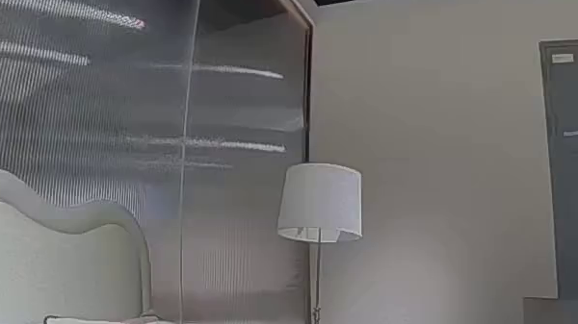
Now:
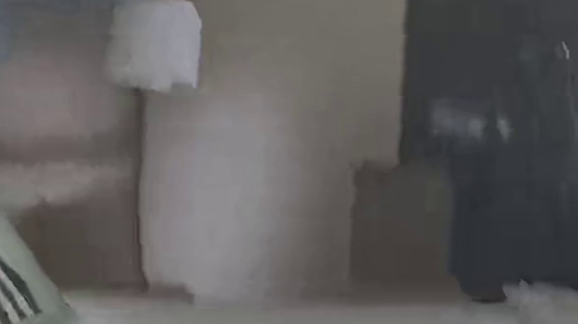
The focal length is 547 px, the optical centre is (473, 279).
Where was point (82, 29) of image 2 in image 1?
[254, 197]
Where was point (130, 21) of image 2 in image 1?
[296, 184]
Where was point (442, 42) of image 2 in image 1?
out of view
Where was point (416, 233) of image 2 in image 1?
out of view
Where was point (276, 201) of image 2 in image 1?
out of view
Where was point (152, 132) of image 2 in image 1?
[323, 289]
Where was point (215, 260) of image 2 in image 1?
out of view
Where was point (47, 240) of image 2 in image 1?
out of view
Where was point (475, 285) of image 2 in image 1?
out of view
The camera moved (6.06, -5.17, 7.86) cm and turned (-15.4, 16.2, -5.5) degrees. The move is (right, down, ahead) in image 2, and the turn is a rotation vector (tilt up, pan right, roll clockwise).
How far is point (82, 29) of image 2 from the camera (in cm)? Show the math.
In image 1: (254, 197)
Lens distortion: too large to triangulate
Depth ≈ 176.0 cm
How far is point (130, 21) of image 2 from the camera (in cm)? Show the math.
In image 1: (296, 184)
Lens distortion: too large to triangulate
Depth ≈ 167.5 cm
